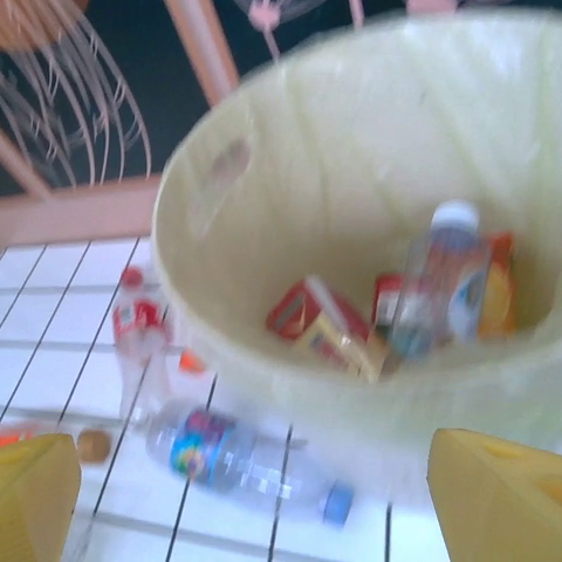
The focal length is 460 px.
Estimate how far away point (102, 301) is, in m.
0.687
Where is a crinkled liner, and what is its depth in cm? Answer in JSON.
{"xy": [389, 120], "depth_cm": 35.2}
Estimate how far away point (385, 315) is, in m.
0.409
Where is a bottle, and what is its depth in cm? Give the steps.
Position in the image: (210, 447)
Endpoints: (151, 422), (347, 510)
Size in pixels = √((347 − 151)² + (510 − 422)²) = 215 px
Actual size ≈ 20.4 cm
Distance = focal length × actual size ÷ size in pixels = 460 × 20.4 ÷ 215 = 43.6 cm
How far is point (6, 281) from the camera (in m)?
0.800
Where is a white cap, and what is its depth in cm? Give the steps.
Position in the image: (459, 213)
Endpoints: (434, 212), (477, 215)
Size in pixels = √((477 − 434)² + (215 − 212)²) = 43 px
Actual size ≈ 3.0 cm
Distance = focal length × actual size ÷ size in pixels = 460 × 3.0 ÷ 43 = 32.1 cm
